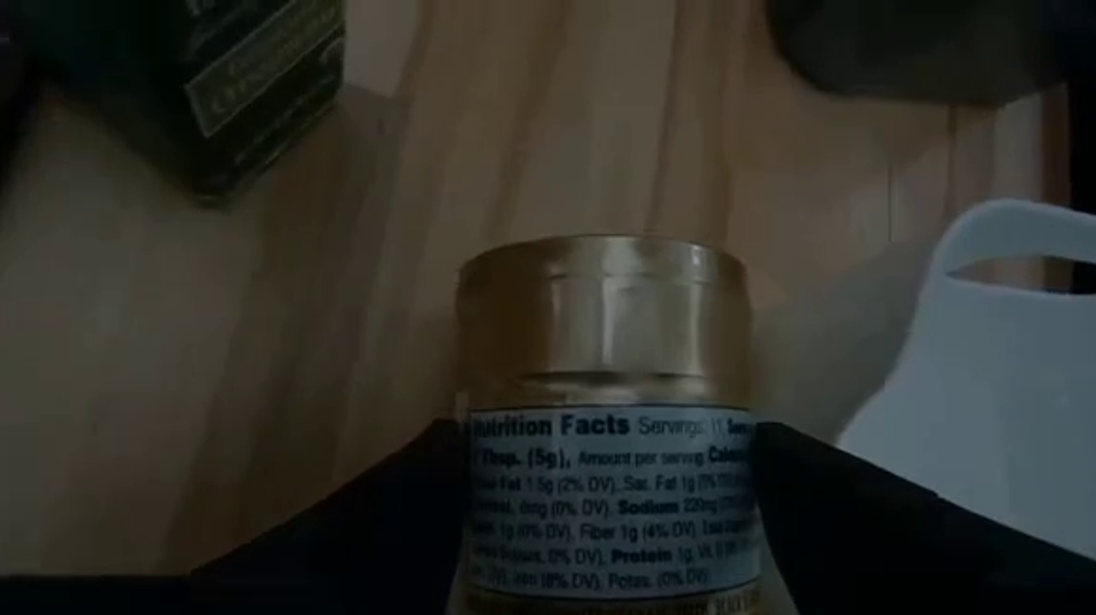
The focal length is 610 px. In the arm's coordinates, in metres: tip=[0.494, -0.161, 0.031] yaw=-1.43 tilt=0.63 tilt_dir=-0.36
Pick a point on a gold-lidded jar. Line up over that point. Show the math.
Gold-lidded jar: pixel (608, 453)
Spot straight below the gripper: (616, 445)
Gap right in the image ≈ -0.009 m
Gap up in the image ≈ -0.002 m
Image right, in the arm's axes = (cos(yaw), sin(yaw)) = (cos(-1.43), sin(-1.43)) = (0.140, -0.990)
Image up, in the arm's axes = (-sin(yaw), cos(yaw)) = (0.990, 0.140)
Move = gap right × image right + gap up × image up = -0.009 × (0.140, -0.990) + (-0.002) × (0.990, 0.140) = (-0.003, 0.009) m
New position = tip + move = (0.494, -0.161) + (-0.003, 0.009) = (0.491, -0.152) m
Distance to move = √((-0.003)² + 0.009²) = 0.009 m
Lined up already (within 0.02 m)? 0.009 < 0.02, so yes
